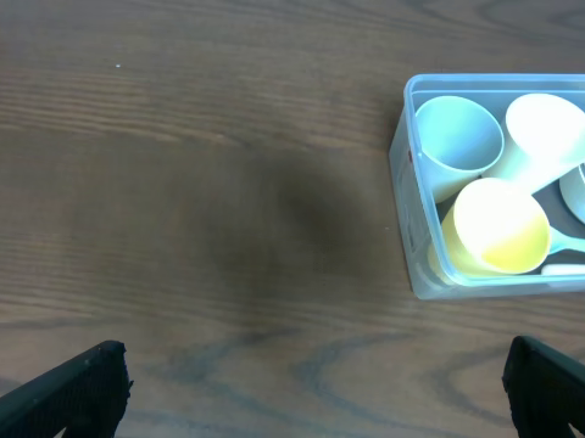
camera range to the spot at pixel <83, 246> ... 14 inches
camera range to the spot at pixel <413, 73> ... 18 inches
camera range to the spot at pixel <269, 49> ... 18 inches
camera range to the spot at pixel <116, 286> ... 14 inches
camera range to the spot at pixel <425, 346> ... 13 inches
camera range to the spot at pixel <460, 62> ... 19 inches
